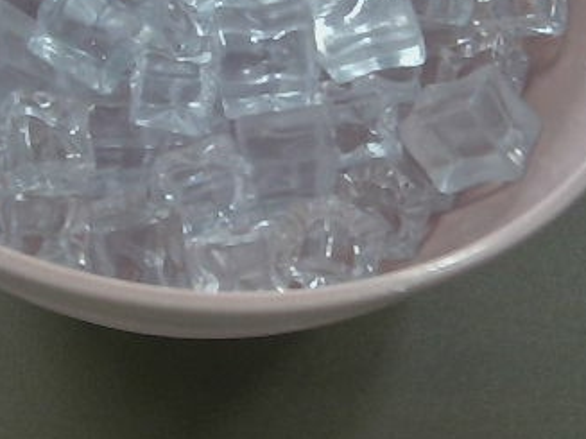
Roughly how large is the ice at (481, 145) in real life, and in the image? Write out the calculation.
Actual size ≈ 3.0 cm
Endpoints: (433, 84), (509, 179)
Apparent size = √((509 − 433)² + (179 − 84)²) = 122 px
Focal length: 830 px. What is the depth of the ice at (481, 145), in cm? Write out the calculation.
Depth = focal length × actual size / apparent size = 830 × 3.0 / 122 = 20.4 cm
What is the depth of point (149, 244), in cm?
18.4
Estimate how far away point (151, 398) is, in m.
0.223
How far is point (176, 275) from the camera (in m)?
0.182
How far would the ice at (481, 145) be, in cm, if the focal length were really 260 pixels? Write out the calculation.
Depth = focal length × actual size / apparent size = 260 × 3.0 / 122 = 6.4 cm
